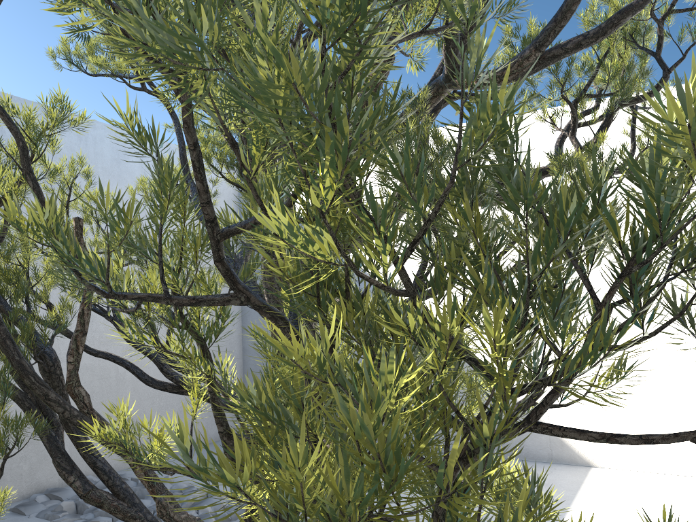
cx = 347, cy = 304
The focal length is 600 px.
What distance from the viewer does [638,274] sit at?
301 mm

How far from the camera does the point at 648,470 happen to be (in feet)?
14.3

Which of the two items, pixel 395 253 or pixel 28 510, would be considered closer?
pixel 395 253

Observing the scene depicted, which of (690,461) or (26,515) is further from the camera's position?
(690,461)

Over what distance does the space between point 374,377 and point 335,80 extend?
0.13 meters

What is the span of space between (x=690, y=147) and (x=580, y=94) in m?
1.65

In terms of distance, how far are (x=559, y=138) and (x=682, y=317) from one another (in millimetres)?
1733

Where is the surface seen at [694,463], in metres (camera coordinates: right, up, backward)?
(2.43, -1.11, -4.20)

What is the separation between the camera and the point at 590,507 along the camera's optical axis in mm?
3639

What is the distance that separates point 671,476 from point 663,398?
542 mm

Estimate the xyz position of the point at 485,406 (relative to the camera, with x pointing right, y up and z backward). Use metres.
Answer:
(0.07, -0.05, -0.29)

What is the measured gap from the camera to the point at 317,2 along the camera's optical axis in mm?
236

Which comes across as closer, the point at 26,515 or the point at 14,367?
the point at 14,367

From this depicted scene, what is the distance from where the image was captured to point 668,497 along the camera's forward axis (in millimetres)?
3792

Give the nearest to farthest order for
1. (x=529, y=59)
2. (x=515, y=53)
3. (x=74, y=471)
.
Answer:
(x=529, y=59) → (x=74, y=471) → (x=515, y=53)

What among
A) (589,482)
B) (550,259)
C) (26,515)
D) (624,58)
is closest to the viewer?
(550,259)

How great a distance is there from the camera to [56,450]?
141 cm

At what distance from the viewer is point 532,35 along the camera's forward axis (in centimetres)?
168

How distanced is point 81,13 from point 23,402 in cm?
128

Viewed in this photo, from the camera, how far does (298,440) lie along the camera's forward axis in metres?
0.38

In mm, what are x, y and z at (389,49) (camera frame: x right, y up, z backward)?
(23, 143, -337)

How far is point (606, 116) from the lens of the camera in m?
1.68

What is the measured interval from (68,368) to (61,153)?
381 centimetres
